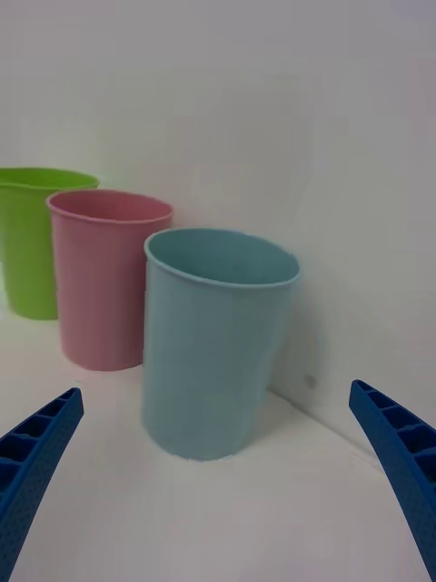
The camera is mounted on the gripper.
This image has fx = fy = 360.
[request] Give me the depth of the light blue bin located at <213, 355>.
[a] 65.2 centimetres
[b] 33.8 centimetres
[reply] [b]
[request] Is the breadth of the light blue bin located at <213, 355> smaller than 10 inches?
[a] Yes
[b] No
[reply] [a]
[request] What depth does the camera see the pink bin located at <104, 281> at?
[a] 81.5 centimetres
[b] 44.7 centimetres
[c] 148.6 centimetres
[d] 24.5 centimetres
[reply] [b]
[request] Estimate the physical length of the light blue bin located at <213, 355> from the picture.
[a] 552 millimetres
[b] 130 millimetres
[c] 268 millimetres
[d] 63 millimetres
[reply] [c]
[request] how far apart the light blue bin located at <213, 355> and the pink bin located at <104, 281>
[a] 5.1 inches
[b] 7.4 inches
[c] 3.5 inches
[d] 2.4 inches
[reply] [b]
